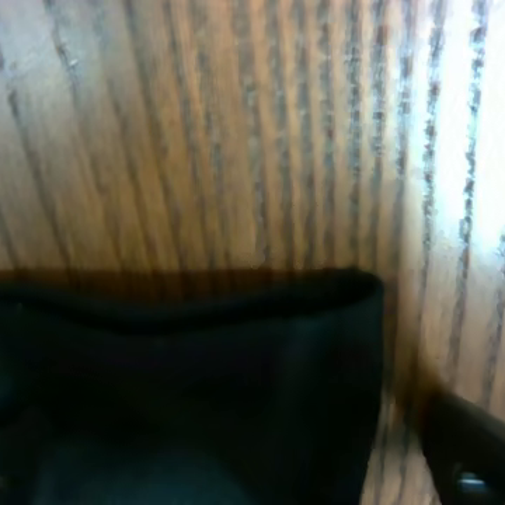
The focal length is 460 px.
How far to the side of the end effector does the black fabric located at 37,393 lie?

0.039 m to the left

